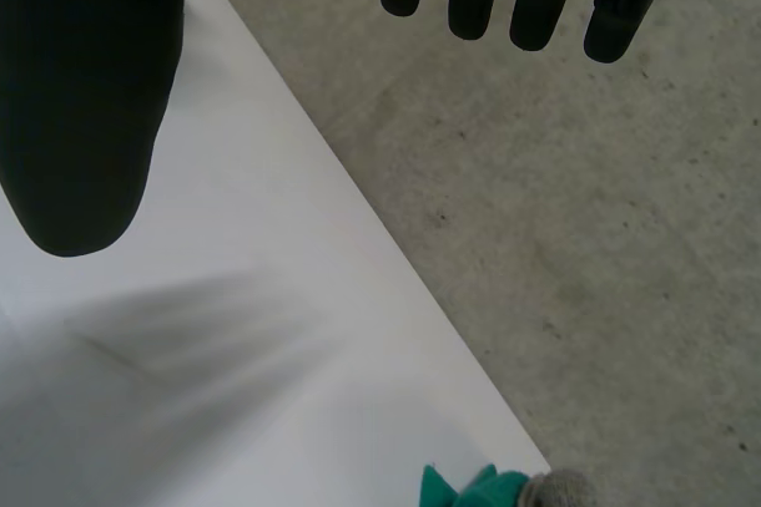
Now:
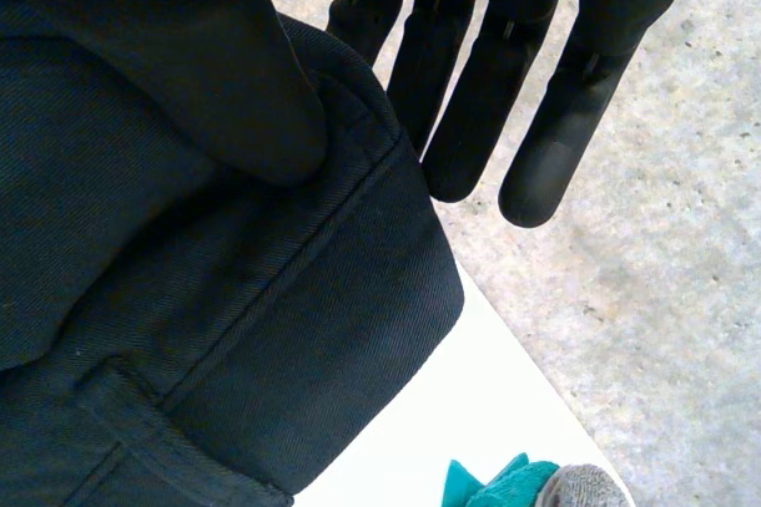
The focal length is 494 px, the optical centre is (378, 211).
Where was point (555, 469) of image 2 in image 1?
[526, 478]
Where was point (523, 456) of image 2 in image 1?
[491, 467]
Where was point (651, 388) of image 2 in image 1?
[605, 405]
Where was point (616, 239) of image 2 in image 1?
[576, 257]
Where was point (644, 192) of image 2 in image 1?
[602, 211]
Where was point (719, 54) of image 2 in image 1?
[671, 85]
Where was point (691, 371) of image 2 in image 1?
[643, 389]
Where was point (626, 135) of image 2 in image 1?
[587, 156]
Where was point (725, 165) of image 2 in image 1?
[676, 188]
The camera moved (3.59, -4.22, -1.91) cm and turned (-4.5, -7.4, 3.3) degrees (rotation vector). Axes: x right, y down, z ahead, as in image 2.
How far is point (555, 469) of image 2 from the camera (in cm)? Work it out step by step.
In image 1: (526, 478)
Lens distortion: small
Corrected for the turn = (526, 478) rotated by (4.5, 7.4, -3.3) degrees = (606, 431)
Parallax in x = 606 - 555 = 51 px
Pixels from centre = 606 - 378 = 228 px
Depth = (focal length × move right - pixels from centre × move ahead) / parallax = (494 × 3.59 - 228 × (-1.91)) / 51 = (1773.46 - (-435.48)) / 51 = 2208.94 / 51 = 43.3 cm
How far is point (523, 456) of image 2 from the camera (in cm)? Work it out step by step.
In image 1: (491, 467)
Lens distortion: small
Corrected for the turn = (491, 467) rotated by (4.5, 7.4, -3.3) degrees = (569, 420)
Parallax in x = 569 - 523 = 46 px
Pixels from centre = 569 - 378 = 191 px
Depth = (focal length × move right - pixels from centre × move ahead) / parallax = (494 × 3.59 - 191 × (-1.91)) / 46 = (1773.46 - (-364.81)) / 46 = 2138.27 / 46 = 46.5 cm
